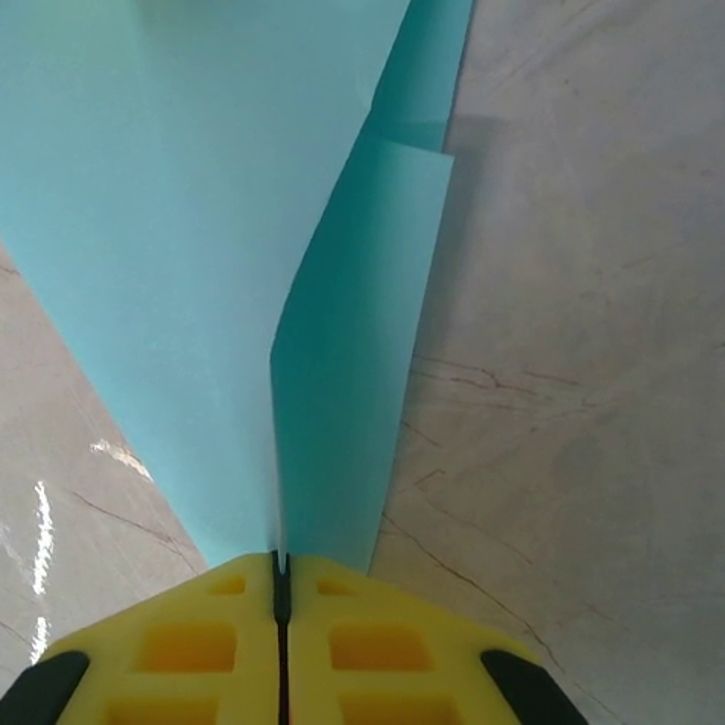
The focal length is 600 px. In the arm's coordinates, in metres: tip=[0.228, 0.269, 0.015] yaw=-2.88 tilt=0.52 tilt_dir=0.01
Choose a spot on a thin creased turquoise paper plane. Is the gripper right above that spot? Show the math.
Thin creased turquoise paper plane: pixel (151, 146)
Where the gripper would land: (304, 561)
Offset right in the image ≈ -0.024 m
Offset up in the image ≈ 0.065 m
Image right, in the arm's axes = (cos(yaw), sin(yaw)) = (cos(-2.88), sin(-2.88)) = (-0.966, -0.259)
Image up, in the arm's axes = (-sin(yaw), cos(yaw)) = (0.259, -0.966)
Move = offset right × image right + offset up × image up = -0.024 × (-0.966, -0.259) + 0.065 × (0.259, -0.966) = (0.040, -0.057) m
Target = tip + move = (0.228, 0.269) + (0.040, -0.057) = (0.268, 0.212) m
Length of the move = √(0.040² + (-0.057)²) = 0.070 m
Lined up (within 0.02 m)? 0.070 ≥ 0.02, so no
